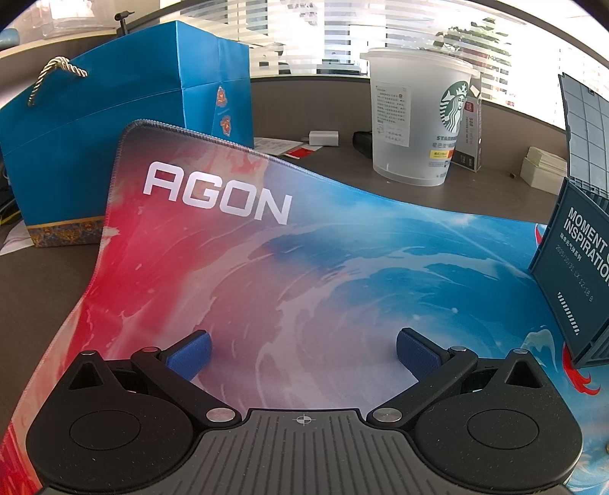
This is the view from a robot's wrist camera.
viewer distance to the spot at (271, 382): 140 millimeters.
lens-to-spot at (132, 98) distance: 161 millimeters.
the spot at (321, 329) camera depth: 168 millimeters.
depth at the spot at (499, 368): 76 millimeters.
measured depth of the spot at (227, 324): 170 millimeters.
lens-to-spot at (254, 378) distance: 141 millimeters.
